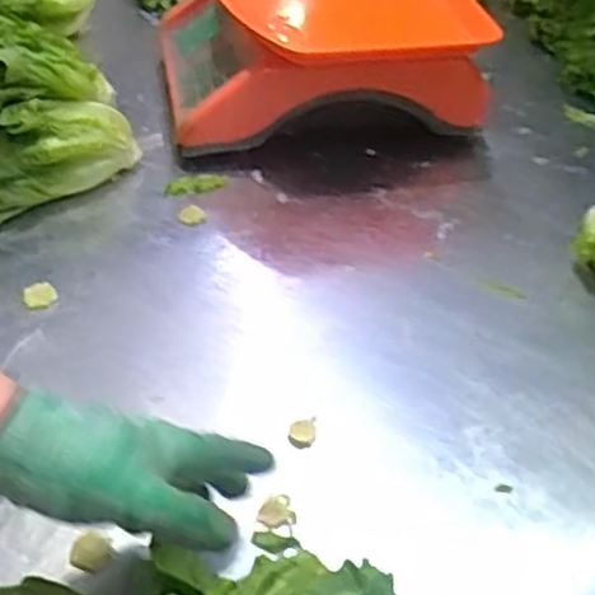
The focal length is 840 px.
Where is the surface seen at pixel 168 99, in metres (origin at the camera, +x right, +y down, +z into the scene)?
(-0.130, -0.199, 0.838)

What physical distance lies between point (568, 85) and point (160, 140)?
454mm

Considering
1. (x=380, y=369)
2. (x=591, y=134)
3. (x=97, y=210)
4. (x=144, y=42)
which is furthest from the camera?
(x=144, y=42)

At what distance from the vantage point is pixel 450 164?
82.4 cm

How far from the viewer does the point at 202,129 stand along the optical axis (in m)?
0.776

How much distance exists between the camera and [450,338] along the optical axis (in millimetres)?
636

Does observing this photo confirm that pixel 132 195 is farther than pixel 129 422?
Yes

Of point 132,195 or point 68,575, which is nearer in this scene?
point 68,575

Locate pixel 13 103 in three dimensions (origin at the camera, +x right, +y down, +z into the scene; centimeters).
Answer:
(-23.4, -16.0, 68.1)

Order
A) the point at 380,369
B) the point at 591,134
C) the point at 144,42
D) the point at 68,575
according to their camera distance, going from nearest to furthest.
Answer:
1. the point at 68,575
2. the point at 380,369
3. the point at 591,134
4. the point at 144,42

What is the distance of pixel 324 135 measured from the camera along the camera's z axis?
0.813 m

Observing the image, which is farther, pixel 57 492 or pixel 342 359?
pixel 342 359

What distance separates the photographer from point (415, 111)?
31.26 inches

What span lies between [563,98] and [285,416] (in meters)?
0.539

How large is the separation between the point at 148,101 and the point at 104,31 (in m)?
0.222

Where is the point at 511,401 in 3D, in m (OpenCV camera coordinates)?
(0.149, 0.072, 0.595)

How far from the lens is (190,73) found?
822mm

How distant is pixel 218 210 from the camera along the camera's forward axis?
0.734 metres

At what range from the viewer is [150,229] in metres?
0.707

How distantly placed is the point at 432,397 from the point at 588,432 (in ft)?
0.341

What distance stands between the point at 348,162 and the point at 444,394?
29.8 centimetres

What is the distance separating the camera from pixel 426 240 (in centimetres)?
72.3

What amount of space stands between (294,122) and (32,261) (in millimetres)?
281
